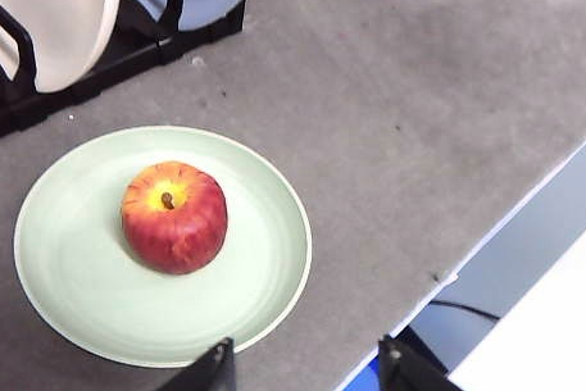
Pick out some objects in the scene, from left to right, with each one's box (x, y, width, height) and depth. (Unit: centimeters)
1. light green plate: [14, 127, 298, 240]; 39.7 cm
2. red apple: [121, 162, 106, 112]; 36.1 cm

